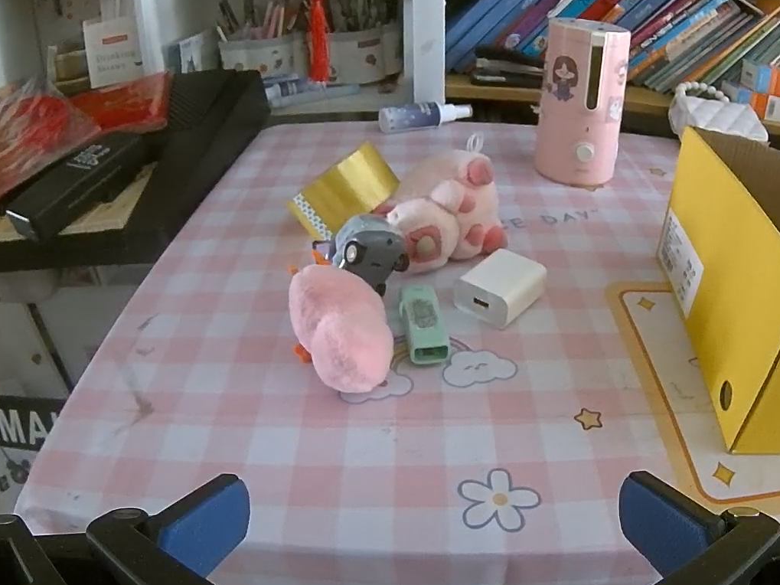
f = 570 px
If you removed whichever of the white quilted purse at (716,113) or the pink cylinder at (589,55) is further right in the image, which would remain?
the pink cylinder
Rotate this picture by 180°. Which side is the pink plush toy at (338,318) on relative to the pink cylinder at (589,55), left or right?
right
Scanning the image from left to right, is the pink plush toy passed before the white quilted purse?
yes
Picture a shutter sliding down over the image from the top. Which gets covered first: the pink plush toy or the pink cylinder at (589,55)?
the pink cylinder
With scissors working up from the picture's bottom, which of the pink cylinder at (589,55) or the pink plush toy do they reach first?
the pink plush toy
